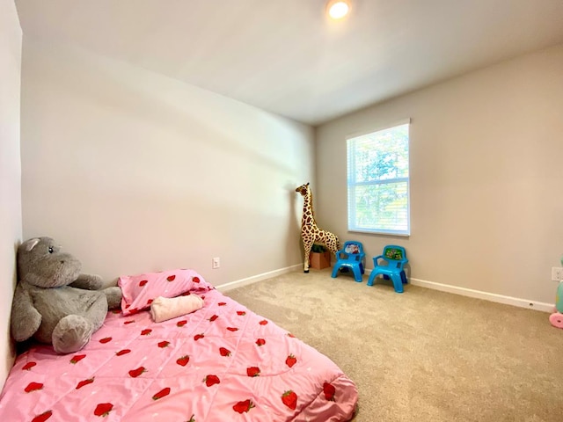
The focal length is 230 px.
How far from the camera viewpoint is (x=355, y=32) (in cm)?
180

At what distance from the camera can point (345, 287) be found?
283cm

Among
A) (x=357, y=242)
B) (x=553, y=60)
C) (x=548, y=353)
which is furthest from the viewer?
(x=357, y=242)

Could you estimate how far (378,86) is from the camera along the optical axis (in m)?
2.64

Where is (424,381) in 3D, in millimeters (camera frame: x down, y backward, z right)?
(951, -1306, 794)

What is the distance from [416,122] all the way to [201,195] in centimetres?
264

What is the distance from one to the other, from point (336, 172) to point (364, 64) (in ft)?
5.37

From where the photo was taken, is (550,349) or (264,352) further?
(550,349)

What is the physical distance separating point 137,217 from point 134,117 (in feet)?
2.99

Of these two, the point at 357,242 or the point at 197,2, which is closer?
the point at 197,2

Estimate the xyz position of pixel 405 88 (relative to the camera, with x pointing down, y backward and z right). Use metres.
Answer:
(-1.41, -2.71, 1.42)

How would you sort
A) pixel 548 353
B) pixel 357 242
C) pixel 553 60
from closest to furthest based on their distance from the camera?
pixel 548 353 < pixel 553 60 < pixel 357 242

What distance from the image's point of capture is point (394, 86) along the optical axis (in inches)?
104

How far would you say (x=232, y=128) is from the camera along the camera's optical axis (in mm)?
2822

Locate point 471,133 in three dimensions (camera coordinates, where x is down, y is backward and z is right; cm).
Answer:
(-81, -244, 198)

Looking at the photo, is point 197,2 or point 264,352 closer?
point 264,352

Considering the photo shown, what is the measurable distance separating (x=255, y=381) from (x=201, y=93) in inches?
105

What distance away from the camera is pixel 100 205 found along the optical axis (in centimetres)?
197

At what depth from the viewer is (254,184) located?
304 centimetres

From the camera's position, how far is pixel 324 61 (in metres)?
2.16

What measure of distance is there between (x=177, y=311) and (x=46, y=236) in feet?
3.71

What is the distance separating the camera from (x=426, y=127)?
2736mm

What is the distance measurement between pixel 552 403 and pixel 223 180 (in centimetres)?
286
